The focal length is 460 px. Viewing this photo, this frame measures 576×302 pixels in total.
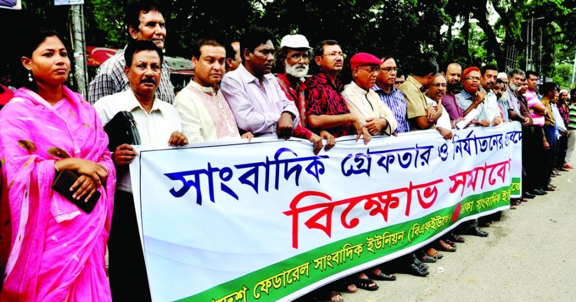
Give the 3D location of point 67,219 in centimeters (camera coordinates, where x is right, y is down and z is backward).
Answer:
(-95, 30, -198)

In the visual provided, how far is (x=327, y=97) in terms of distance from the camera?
11.8 feet

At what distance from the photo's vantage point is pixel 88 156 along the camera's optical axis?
211cm

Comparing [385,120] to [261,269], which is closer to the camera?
[261,269]

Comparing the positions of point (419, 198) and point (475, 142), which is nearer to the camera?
point (419, 198)

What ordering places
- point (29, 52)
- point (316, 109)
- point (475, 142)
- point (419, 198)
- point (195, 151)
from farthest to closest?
point (475, 142) → point (419, 198) → point (316, 109) → point (195, 151) → point (29, 52)

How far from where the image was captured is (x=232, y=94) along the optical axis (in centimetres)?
319

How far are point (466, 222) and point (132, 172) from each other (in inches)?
164

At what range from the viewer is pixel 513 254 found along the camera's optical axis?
4.46 meters

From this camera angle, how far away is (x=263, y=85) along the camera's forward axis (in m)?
3.46

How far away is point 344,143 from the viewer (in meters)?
3.49

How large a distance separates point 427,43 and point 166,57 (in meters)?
7.30

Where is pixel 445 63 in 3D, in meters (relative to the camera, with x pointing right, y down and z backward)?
(4.98, -2.76, -14.45)

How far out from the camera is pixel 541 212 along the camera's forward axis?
251 inches

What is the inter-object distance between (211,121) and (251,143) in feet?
1.01

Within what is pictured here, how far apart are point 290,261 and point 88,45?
43.0ft

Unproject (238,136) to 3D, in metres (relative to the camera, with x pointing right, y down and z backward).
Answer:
(-0.33, -0.09, -3.09)

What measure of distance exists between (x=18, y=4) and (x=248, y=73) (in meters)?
2.43

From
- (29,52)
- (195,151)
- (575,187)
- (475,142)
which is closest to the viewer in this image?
(29,52)

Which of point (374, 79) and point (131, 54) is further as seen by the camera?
point (374, 79)

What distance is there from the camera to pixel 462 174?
488 cm

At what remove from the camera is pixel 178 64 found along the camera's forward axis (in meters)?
11.4

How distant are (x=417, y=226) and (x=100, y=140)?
2.99 meters
